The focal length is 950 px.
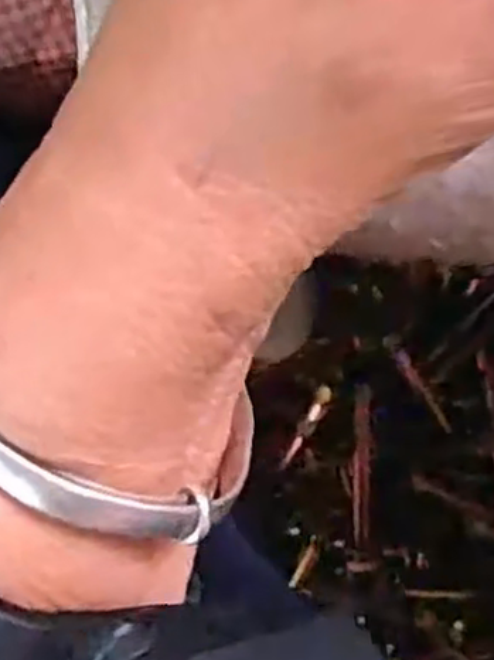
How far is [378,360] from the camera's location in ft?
1.957

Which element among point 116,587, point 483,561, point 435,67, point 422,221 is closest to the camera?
point 435,67

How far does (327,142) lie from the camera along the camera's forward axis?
0.107 metres

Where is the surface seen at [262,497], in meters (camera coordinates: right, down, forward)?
(0.009, 0.101, 0.599)

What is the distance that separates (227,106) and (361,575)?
1.698ft

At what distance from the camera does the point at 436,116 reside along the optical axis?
10.8 cm

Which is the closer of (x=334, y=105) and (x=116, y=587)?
(x=334, y=105)

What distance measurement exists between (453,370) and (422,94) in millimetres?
516

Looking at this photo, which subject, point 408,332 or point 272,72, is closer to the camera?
point 272,72

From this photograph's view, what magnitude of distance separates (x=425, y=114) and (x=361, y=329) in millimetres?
491

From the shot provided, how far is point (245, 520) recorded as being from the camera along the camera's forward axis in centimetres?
59.2

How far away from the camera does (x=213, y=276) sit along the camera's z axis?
11.5 centimetres

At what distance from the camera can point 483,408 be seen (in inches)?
23.91

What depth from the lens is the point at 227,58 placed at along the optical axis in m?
0.104

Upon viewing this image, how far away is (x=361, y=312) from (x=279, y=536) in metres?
0.145

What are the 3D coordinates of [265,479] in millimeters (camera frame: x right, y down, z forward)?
(11, 90, 599)

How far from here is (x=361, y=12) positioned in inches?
3.92

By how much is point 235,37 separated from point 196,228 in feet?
0.075

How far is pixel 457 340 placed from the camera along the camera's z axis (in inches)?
23.82

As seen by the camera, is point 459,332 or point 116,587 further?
point 459,332

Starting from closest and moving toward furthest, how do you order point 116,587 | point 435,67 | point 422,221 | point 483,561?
point 435,67 < point 116,587 < point 422,221 < point 483,561

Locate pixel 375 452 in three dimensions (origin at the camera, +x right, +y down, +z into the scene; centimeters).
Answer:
(7.8, 7.3, 59.6)
